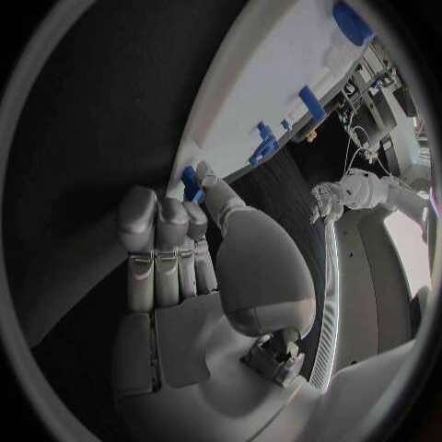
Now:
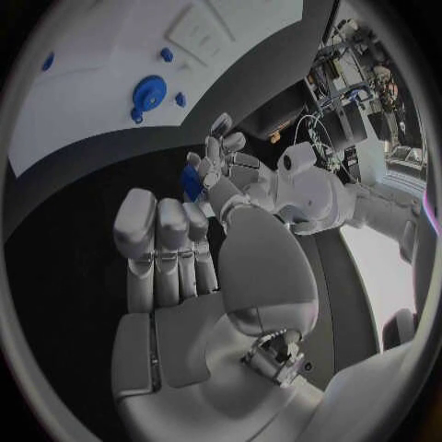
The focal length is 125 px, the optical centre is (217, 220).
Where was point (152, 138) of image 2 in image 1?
[244, 169]
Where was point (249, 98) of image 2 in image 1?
[302, 122]
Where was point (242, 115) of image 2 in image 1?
[294, 133]
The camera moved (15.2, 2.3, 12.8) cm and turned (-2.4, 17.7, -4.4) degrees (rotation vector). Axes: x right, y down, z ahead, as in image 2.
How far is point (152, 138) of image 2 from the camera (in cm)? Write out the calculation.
In image 1: (244, 169)
Lens distortion: too large to triangulate
Estimated depth ≈ 28.2 cm
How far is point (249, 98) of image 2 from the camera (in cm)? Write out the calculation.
In image 1: (302, 122)
Lens distortion: too large to triangulate
Estimated depth ≈ 38.9 cm
